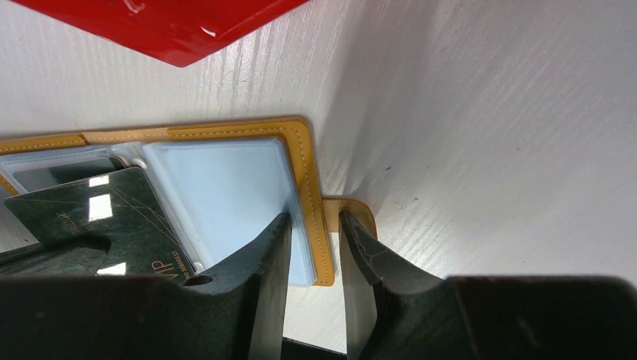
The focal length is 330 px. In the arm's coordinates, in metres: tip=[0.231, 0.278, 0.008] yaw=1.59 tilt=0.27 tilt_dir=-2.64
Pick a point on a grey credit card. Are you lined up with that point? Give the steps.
Grey credit card: at (36, 179)
Spot straight below the gripper: (314, 212)
Offset right in the picture ≈ -0.134 m
Offset up in the picture ≈ 0.012 m
Picture right, in the arm's axes = (cos(yaw), sin(yaw)) = (cos(1.59), sin(1.59)) = (-0.019, 1.000)
Picture up, in the arm's axes = (-sin(yaw), cos(yaw)) = (-1.000, -0.019)
Move = offset right × picture right + offset up × picture up = -0.134 × (-0.019, 1.000) + 0.012 × (-1.000, -0.019) = (-0.009, -0.134) m
Target = tip + move = (0.231, 0.278) + (-0.009, -0.134) = (0.222, 0.144) m
Length of the move = √((-0.009)² + (-0.134)²) = 0.134 m
Lined up (within 0.02 m)? 0.134 ≥ 0.02, so no
